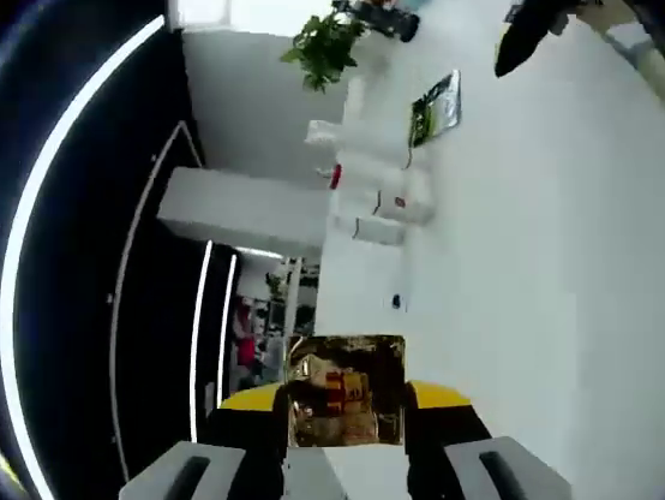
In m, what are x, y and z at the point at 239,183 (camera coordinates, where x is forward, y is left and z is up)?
(2.836, 1.111, 0.809)

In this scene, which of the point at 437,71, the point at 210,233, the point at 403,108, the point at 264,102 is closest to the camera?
the point at 437,71

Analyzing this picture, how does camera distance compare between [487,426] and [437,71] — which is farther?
[437,71]

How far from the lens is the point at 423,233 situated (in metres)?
0.359

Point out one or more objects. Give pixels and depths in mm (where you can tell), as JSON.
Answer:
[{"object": "white table", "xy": [543, 243], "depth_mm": 156}, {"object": "green packet", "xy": [438, 105], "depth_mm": 344}, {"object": "potted plant", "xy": [324, 45]}, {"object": "small dark-printed sachet", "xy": [396, 302], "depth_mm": 402}, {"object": "red cap", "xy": [336, 177], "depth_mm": 421}]

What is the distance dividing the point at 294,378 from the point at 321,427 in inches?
1.09

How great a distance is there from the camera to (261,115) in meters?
2.712

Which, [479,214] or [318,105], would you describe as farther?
[318,105]

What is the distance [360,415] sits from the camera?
0.324ft

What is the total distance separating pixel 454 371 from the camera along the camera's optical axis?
231 millimetres

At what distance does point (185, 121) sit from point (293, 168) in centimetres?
178.6

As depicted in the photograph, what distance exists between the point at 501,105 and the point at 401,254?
286 millimetres

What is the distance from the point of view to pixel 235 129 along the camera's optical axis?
115.71 inches

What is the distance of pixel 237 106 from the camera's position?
2555 millimetres

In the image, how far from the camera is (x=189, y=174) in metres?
2.708

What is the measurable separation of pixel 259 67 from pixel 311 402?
9.387ft

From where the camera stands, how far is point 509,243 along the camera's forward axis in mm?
196

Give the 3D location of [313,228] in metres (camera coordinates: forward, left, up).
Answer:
(2.904, 0.213, 0.241)
